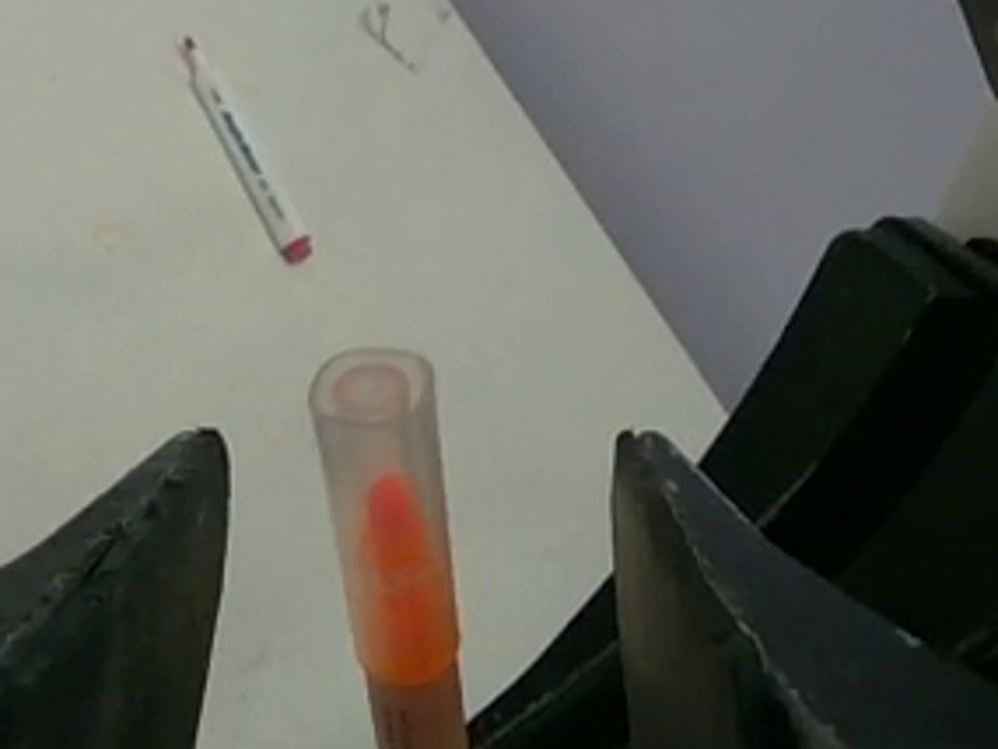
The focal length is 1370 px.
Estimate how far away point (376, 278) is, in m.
0.61
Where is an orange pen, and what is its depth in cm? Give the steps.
Position in the image: (418, 722)
Edges: (356, 634), (456, 620)
Size in pixels = √((456 - 356)² + (634 - 620)²) = 101 px
Physical size ≈ 1.1 cm
Distance from the camera = focal length · physical size / size in pixels = 1370 · 1.1 / 101 = 14.9 cm
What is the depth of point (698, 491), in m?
0.12
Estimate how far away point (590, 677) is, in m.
0.19
